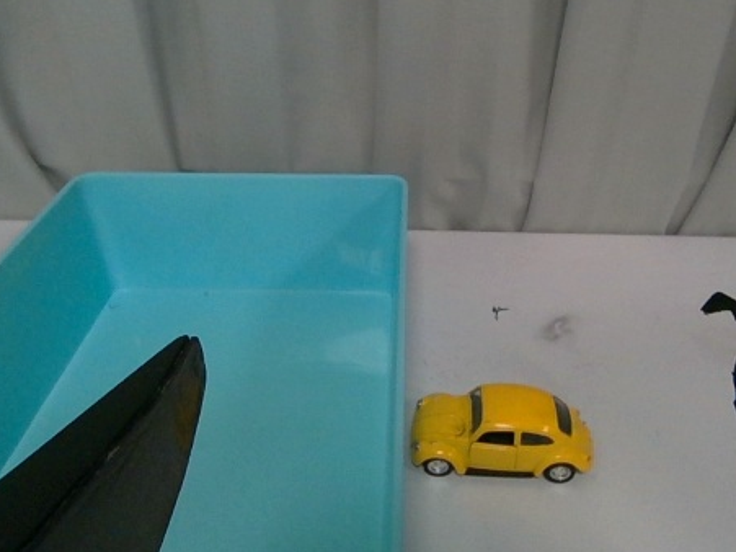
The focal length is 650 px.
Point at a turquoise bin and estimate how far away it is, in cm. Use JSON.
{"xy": [279, 268], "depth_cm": 51.0}
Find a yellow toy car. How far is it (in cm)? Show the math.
Location: (501, 430)
Endpoints: (413, 427), (591, 436)
Size in the image = √((591 − 413)² + (436 − 427)²) = 178 px
Actual size ≈ 10.3 cm
Distance from the camera = focal length × actual size ÷ size in the image = 650 × 10.3 ÷ 178 = 37.6 cm
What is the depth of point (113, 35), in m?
0.471
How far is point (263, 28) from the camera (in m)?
0.474
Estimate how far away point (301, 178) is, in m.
0.470
